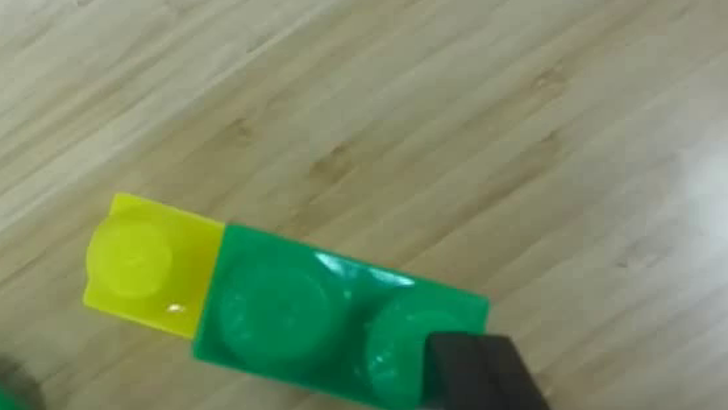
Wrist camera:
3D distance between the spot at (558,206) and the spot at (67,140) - 14.8 cm
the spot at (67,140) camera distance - 28.9 cm
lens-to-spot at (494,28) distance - 29.3 cm
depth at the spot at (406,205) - 28.7 cm
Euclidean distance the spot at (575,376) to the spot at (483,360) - 13.5 cm
